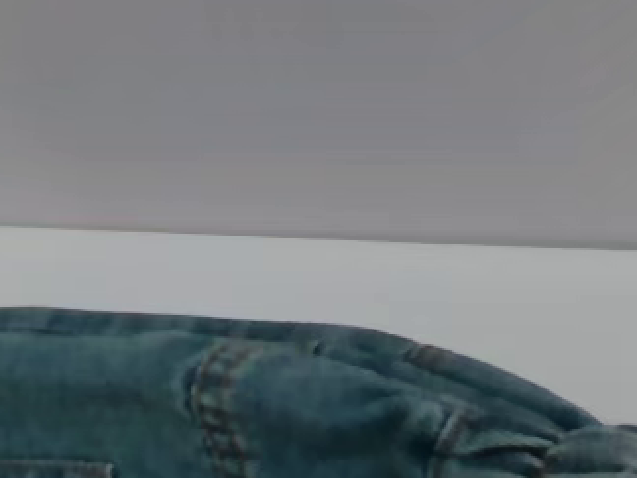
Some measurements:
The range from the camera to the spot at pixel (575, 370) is 0.355 metres.
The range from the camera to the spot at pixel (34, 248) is 0.447 metres.
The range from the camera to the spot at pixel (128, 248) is 0.436 metres.
